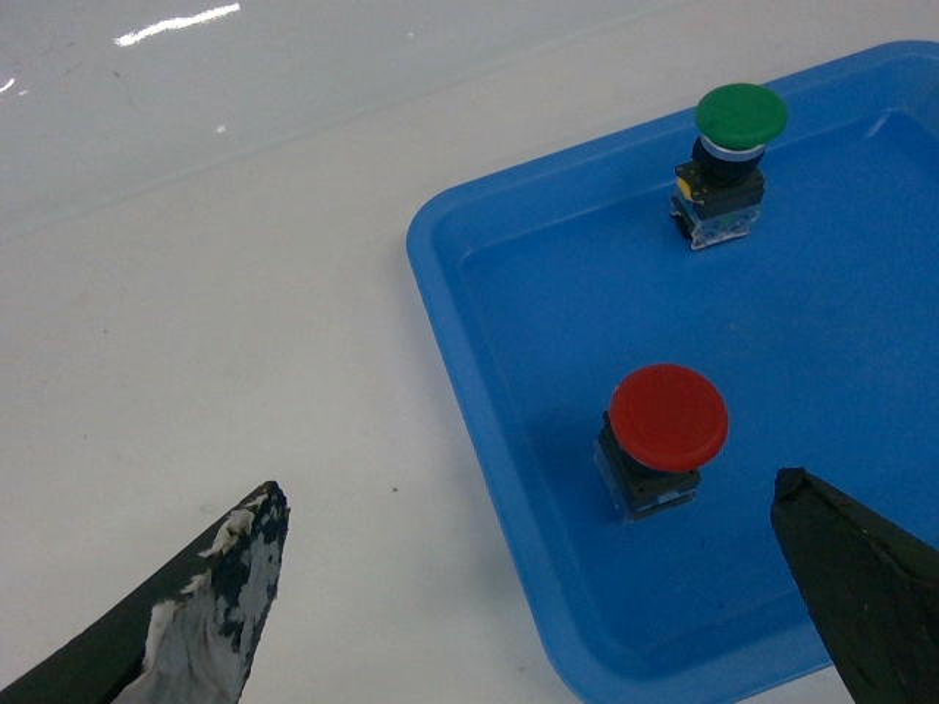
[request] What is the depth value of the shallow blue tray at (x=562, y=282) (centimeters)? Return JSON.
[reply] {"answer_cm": 32.0}
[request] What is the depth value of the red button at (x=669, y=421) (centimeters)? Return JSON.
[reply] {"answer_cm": 19.7}
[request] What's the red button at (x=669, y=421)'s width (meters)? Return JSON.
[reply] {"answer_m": 0.038}
